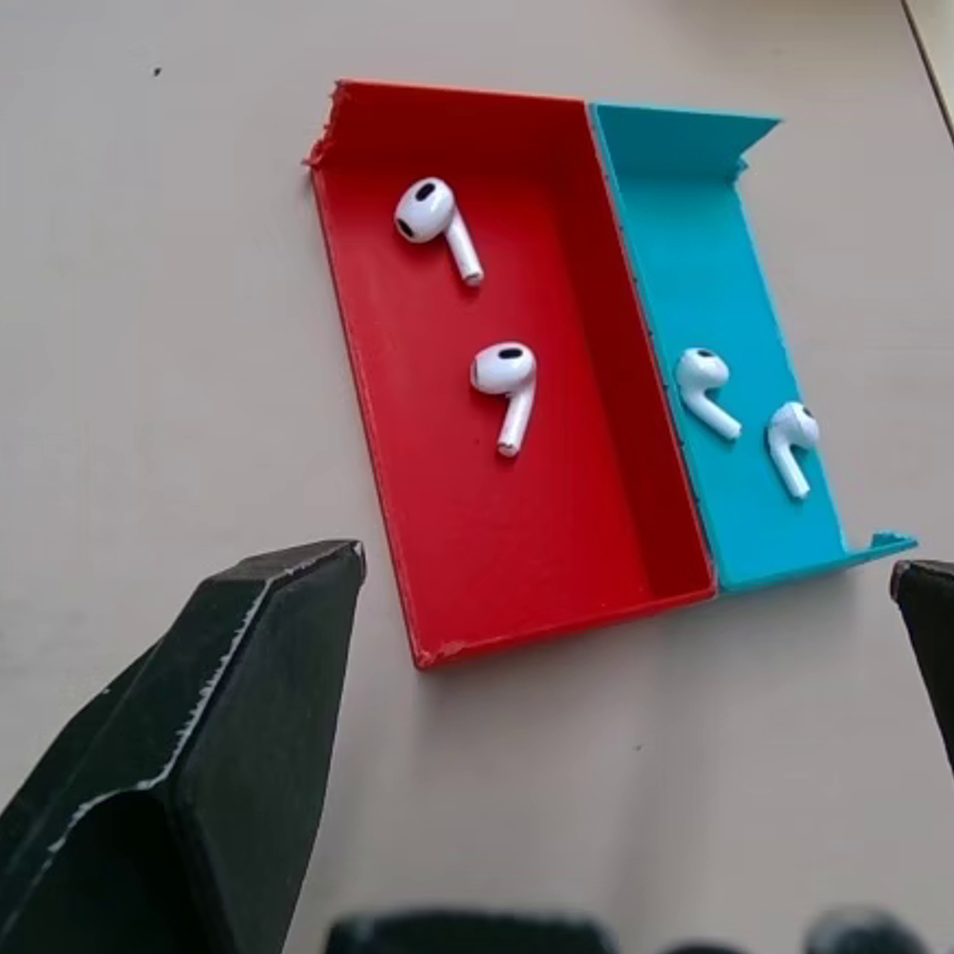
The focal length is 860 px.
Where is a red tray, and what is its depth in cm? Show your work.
Location: (563, 537)
Opposite edges: (358, 381), (639, 313)
Span in the image = sqrt((639 - 358)^2 + (381 - 313)^2) = 289 px
Physical span: about 7.9 cm
Distance = focal length * physical span / span in the image = 860 * 7.9 / 289 = 23.5 cm
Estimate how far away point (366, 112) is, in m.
0.224
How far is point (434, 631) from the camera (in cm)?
21.6
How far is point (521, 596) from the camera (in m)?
0.229
